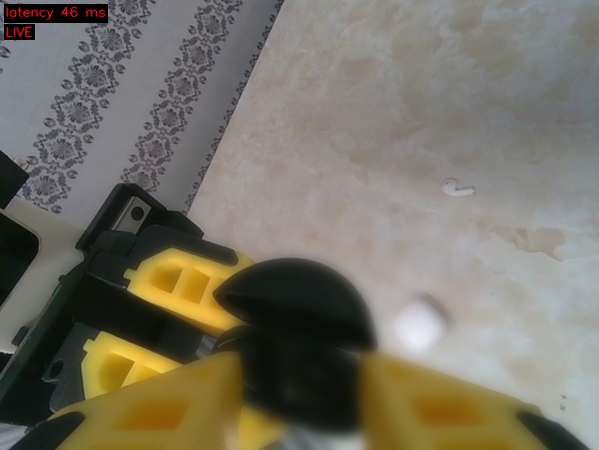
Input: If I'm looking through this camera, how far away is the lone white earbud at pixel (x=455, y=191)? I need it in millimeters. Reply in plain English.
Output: The lone white earbud at pixel (x=455, y=191) is at a depth of 409 millimeters.
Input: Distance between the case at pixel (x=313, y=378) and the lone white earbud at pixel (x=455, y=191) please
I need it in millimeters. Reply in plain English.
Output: The distance separating the case at pixel (x=313, y=378) and the lone white earbud at pixel (x=455, y=191) is roughly 359 millimeters.
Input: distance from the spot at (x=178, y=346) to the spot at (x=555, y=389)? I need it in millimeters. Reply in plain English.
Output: As the crow flies, the spot at (x=178, y=346) to the spot at (x=555, y=389) is 313 millimeters.
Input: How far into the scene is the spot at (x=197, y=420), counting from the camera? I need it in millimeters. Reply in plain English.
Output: From the viewpoint of this photo, the spot at (x=197, y=420) is 62 millimeters away.
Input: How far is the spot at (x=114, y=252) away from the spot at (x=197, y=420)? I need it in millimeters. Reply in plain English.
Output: Measured point to point, the spot at (x=114, y=252) and the spot at (x=197, y=420) are 95 millimeters apart.
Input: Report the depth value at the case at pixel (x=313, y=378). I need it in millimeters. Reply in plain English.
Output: The camera is separated from the case at pixel (x=313, y=378) by 96 millimeters.
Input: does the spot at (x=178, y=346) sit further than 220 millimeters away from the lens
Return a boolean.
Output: false
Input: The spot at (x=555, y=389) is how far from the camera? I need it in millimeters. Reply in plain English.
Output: The depth at the spot at (x=555, y=389) is 317 millimeters.
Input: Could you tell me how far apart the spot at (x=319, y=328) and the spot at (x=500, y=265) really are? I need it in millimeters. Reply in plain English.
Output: Measured point to point, the spot at (x=319, y=328) and the spot at (x=500, y=265) are 323 millimeters apart.
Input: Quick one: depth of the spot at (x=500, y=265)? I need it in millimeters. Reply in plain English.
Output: In camera coordinates, the spot at (x=500, y=265) has a depth of 366 millimeters.
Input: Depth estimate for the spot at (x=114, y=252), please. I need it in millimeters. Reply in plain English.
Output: From the lens, the spot at (x=114, y=252) is about 139 millimeters away.
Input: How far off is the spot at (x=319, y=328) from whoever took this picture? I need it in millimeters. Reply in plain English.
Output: The spot at (x=319, y=328) sits 101 millimeters from the camera.
